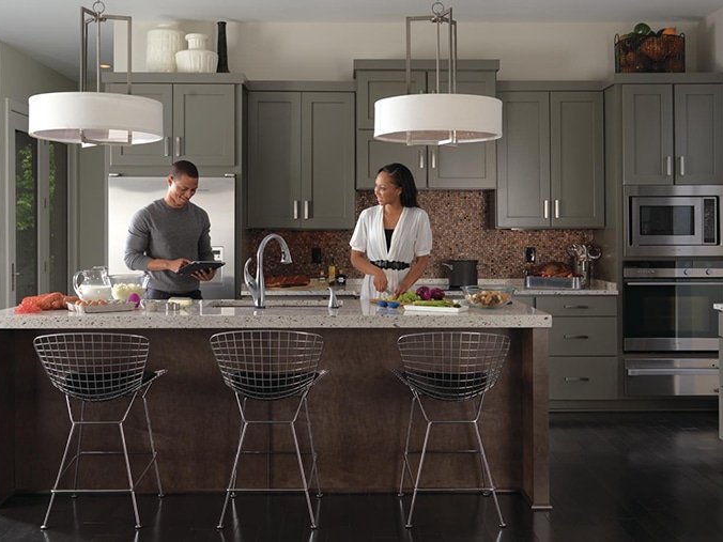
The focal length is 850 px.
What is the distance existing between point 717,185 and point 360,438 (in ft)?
11.8

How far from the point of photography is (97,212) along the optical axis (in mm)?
9115

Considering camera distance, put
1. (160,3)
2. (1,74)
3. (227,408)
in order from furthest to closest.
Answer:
(1,74)
(160,3)
(227,408)

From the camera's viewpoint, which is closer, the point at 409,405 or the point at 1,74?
the point at 409,405

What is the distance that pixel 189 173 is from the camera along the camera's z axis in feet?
15.6

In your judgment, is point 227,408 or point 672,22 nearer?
point 227,408

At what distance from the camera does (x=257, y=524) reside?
12.4ft

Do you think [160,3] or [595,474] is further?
[160,3]

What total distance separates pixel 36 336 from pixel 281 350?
3.92 ft

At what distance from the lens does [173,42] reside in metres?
6.33

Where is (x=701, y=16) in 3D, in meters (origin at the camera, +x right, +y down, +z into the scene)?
(2.59, -1.94, 6.53)

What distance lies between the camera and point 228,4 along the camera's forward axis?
20.1 feet

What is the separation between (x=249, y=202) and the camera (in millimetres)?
6397

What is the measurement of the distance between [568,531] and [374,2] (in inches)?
155

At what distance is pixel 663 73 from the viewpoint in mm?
6335

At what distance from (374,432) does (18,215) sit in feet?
16.3

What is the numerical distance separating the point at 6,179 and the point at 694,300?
5.73 m

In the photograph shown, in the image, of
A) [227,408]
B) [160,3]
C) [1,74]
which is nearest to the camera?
[227,408]

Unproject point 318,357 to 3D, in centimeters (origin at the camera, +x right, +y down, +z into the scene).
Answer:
(-20, 39, 387)

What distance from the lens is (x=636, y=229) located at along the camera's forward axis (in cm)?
627

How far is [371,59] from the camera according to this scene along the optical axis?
257 inches

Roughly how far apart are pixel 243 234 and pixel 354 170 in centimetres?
97

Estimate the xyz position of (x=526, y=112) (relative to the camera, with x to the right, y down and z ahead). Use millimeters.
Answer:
(1255, -1202, 6485)
